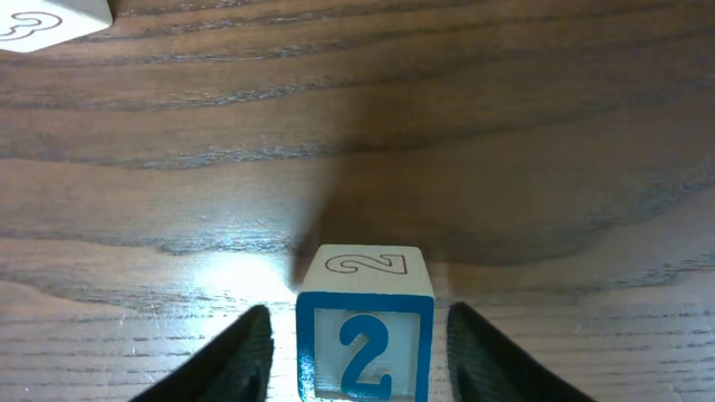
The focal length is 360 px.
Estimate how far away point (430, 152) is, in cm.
9.7
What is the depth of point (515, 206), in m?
0.099
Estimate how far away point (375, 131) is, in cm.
9.7
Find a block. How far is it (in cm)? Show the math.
Location: (365, 297)
Endpoints: (296, 322), (432, 323)
Span in pixels = √((432 − 296)² + (323 − 322)²) = 136 px
Physical span ≈ 2.9 cm
Depth = focal length × physical span / span in pixels = 360 × 2.9 / 136 = 7.7 cm
